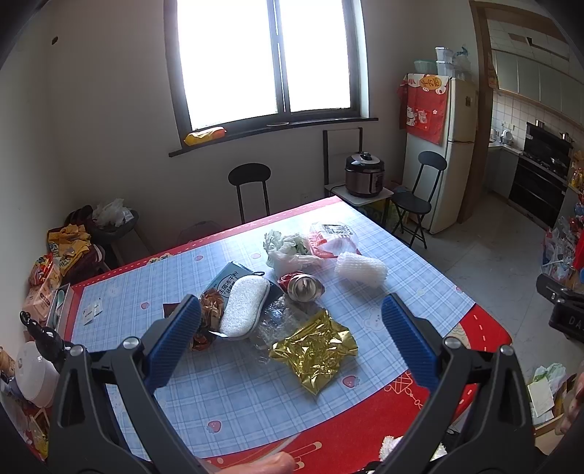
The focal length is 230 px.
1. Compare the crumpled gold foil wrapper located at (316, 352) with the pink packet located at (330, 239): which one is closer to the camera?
the crumpled gold foil wrapper
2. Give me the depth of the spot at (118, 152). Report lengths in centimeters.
~96.3 cm
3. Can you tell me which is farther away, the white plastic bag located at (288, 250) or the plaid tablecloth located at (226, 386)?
the white plastic bag
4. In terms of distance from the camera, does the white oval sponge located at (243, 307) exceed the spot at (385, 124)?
no
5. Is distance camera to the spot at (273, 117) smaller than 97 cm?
no
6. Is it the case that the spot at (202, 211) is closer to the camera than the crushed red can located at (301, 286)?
no
